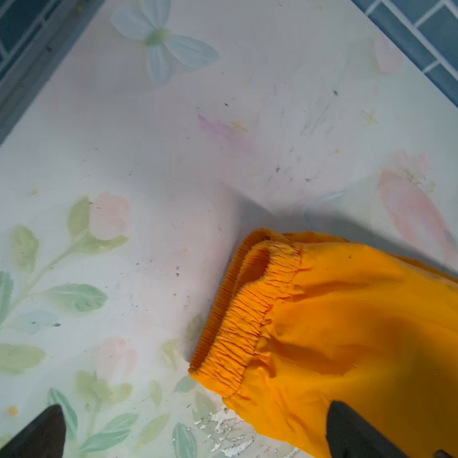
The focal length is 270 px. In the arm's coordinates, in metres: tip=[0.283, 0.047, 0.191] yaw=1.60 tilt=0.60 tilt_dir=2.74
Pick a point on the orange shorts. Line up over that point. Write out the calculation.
Orange shorts: at (335, 320)
Going straight down, the gripper lands at: (142, 325)
Gap right in the picture ≈ 0.190 m
Gap up in the picture ≈ 0.003 m
Picture right, in the arm's axes = (cos(yaw), sin(yaw)) = (cos(1.60), sin(1.60)) = (-0.029, 1.000)
Picture up, in the arm's axes = (-sin(yaw), cos(yaw)) = (-1.000, -0.029)
Move = gap right × picture right + gap up × picture up = 0.190 × (-0.029, 1.000) + 0.003 × (-1.000, -0.029) = (-0.009, 0.190) m
New position = tip + move = (0.283, 0.047) + (-0.009, 0.190) = (0.274, 0.237) m
Distance to move = √((-0.009)² + 0.190²) = 0.190 m
Lined up before the move (within 0.02 m)? 0.190 ≥ 0.02, so no
